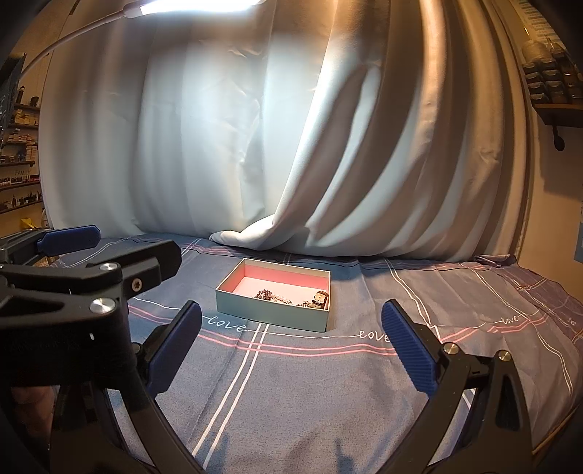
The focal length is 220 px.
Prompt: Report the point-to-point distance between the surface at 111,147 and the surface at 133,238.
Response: The estimated distance from the surface at 133,238 to the surface at 111,147 is 13.5 inches.

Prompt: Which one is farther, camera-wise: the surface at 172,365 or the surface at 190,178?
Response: When the surface at 172,365 and the surface at 190,178 are compared by camera distance, the farther is the surface at 190,178.

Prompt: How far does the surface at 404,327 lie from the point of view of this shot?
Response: By my estimate, the surface at 404,327 is 3.5 inches from the camera.

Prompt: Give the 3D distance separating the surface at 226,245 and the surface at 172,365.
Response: Between the surface at 226,245 and the surface at 172,365, the distance is 24.8 inches.

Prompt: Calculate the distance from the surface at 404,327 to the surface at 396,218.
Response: From the surface at 404,327 to the surface at 396,218 it is 20.7 inches.

